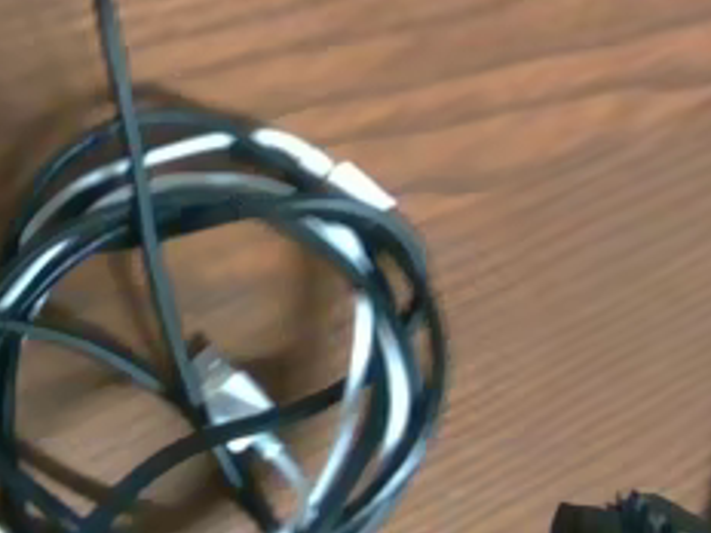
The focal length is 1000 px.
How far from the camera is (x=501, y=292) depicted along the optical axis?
0.957ft

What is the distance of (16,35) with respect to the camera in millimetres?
252

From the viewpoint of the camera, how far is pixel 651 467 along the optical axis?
0.30 meters

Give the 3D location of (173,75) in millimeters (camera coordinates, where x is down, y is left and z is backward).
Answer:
(-53, 50, -268)

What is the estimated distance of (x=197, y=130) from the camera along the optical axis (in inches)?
9.62

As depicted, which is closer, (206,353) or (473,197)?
(206,353)

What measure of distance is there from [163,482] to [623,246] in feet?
0.50

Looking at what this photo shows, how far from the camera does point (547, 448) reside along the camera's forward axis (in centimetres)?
28.6

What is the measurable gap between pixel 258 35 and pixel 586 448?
14.4cm

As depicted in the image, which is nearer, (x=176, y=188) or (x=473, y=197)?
(x=176, y=188)

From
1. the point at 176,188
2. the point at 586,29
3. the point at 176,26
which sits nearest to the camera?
the point at 176,188

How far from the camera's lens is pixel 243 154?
0.805 feet

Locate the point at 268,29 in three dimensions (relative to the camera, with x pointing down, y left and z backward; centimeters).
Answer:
(-6.8, 2.5, -28.3)

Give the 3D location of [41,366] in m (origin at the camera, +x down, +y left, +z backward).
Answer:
(0.025, 0.077, -0.236)

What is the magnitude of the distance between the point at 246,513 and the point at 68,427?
0.05 m

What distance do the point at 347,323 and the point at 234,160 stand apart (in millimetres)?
55

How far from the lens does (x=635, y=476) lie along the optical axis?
29.5 centimetres

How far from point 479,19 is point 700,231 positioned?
0.298ft

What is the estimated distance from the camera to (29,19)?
255 mm

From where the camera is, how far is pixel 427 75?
0.30 meters

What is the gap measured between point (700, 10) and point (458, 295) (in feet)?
0.45

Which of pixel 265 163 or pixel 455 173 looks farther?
pixel 455 173

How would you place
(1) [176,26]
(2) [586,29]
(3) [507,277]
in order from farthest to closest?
(2) [586,29] → (3) [507,277] → (1) [176,26]
